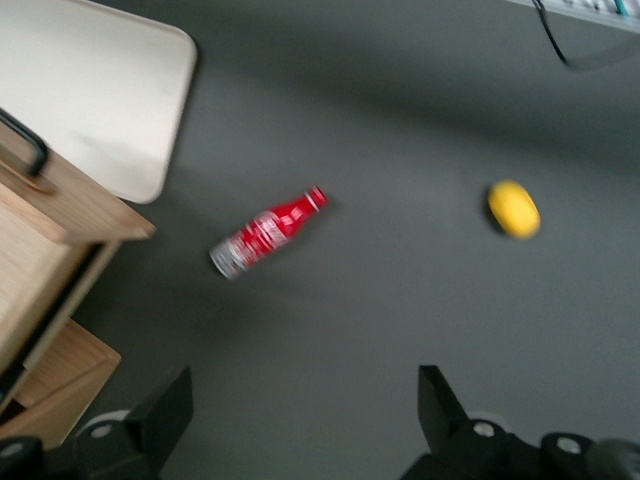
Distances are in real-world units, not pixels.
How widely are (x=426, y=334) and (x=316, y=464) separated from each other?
11.54 inches

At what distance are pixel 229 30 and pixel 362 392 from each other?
23.64 inches

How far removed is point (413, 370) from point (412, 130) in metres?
0.378

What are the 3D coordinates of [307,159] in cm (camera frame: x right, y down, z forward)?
(-2.6, -12.3, 58.7)

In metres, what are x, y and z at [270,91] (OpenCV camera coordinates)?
(-0.081, -0.224, 0.577)

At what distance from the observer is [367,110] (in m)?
0.575

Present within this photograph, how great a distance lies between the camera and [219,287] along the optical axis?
2.029 ft

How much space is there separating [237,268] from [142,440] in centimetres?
47.0

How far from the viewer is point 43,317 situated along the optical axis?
0.368m

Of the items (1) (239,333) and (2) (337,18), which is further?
(1) (239,333)

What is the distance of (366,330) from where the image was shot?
617mm

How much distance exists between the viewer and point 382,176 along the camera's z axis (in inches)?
23.07

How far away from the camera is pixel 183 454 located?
0.659m

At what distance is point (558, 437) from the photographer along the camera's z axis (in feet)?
0.302

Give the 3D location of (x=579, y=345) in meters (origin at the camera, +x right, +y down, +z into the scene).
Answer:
(0.404, 0.167, 0.605)

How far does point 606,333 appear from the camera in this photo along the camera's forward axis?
1.973ft

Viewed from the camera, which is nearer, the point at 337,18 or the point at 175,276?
the point at 337,18

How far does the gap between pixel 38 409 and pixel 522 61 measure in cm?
79.9

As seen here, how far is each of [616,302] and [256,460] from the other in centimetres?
63.9

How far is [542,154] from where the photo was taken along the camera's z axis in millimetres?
572
